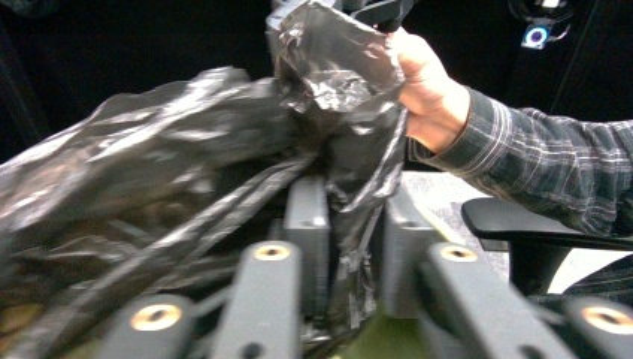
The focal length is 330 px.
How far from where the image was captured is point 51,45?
1273mm

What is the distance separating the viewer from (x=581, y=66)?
1.05 metres

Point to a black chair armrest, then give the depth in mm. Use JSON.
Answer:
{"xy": [538, 225], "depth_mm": 487}

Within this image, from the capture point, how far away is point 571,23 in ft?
3.48

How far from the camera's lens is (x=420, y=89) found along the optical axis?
0.755ft

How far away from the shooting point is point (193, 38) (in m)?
1.23

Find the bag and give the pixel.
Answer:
(185, 150)

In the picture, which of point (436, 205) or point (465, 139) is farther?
point (436, 205)

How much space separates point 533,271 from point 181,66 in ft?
4.36

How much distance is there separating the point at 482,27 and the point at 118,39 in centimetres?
136.4

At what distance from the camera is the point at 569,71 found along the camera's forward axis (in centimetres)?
106.8

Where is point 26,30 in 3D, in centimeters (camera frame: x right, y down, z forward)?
(-112.0, -57.4, 124.3)

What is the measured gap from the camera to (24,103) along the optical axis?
1251 mm

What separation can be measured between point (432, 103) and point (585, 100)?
121.5 centimetres

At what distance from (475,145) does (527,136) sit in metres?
0.05

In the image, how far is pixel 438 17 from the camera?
1131mm

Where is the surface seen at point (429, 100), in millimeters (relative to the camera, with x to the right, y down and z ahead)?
(84, -58, 240)

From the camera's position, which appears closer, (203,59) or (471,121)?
(471,121)

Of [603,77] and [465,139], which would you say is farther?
[603,77]
